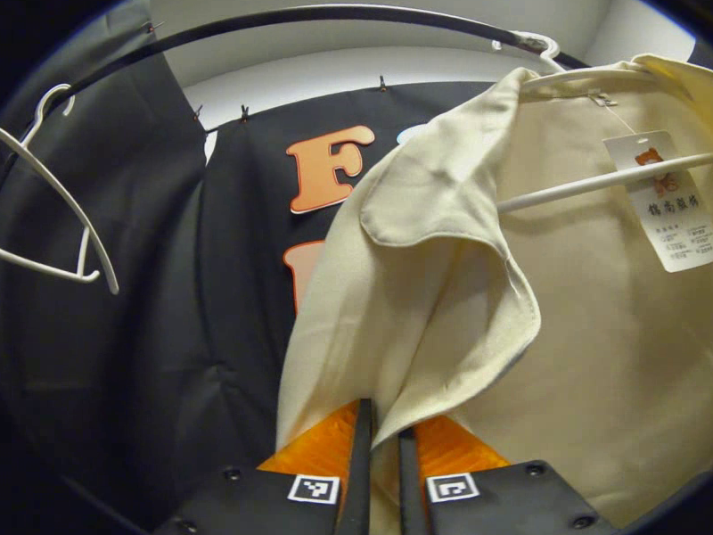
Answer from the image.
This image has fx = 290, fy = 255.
Measured from the camera, the closer of the point at (290, 283) and the point at (517, 447) is the point at (517, 447).
In this photo, of the point at (440, 453) and the point at (588, 229), the one closer to the camera is the point at (440, 453).
The distance from the camera to the point at (374, 291) is 4 inches.
The camera's distance to the point at (211, 295) comes out to 28 inches.
Seen from the camera, the point at (403, 281) lies at a depth of 4 inches.
